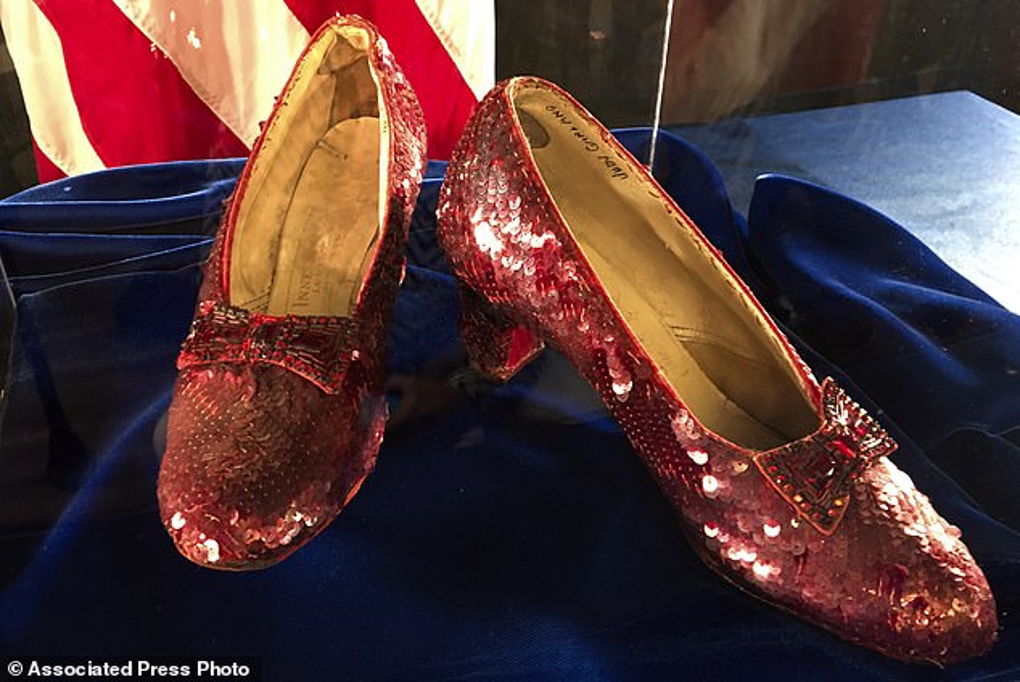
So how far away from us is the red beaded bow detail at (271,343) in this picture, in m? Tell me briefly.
The camera is separated from the red beaded bow detail at (271,343) by 0.406 metres.

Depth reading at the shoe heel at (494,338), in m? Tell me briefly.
The range from the camera to the shoe heel at (494,338) is 0.475 metres.

